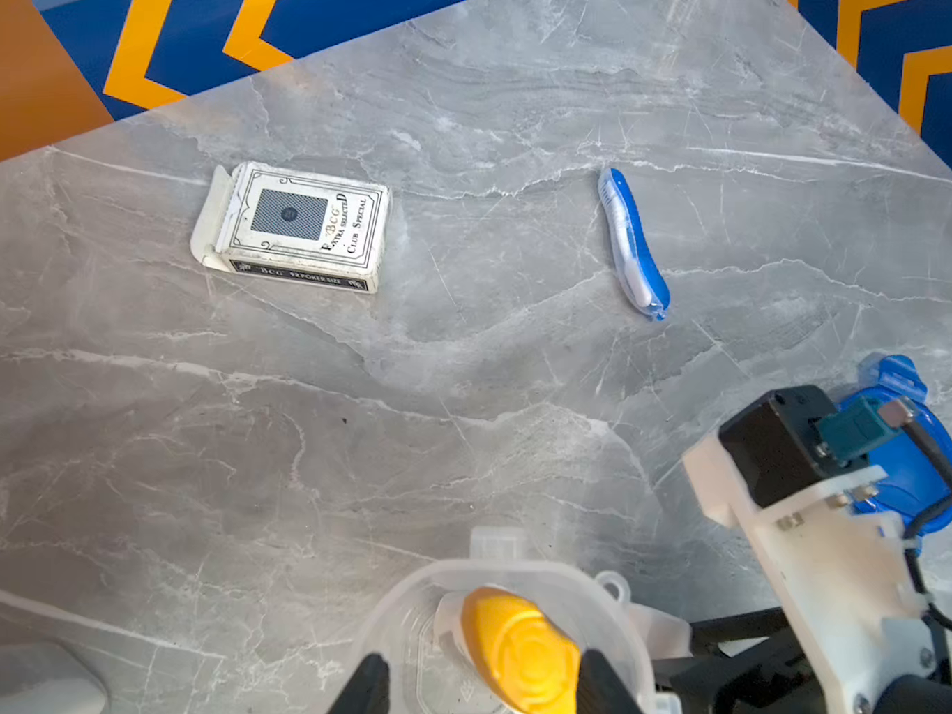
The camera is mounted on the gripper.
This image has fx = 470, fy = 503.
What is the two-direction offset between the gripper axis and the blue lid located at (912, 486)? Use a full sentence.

The gripper should go 254 millimeters to the right and 75 millimeters down.

